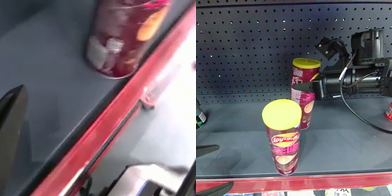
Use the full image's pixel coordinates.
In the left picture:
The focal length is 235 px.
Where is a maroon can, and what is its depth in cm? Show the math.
Location: (126, 23)
Edges: (96, 10), (158, 28)
Apparent size = √((158 − 96)² + (28 − 10)²) = 65 px
Real size ≈ 6.0 cm
Distance = focal length × real size ÷ apparent size = 235 × 6.0 ÷ 65 = 21.7 cm
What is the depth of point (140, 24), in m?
0.203
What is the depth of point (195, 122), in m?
1.348
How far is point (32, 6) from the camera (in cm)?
29.6
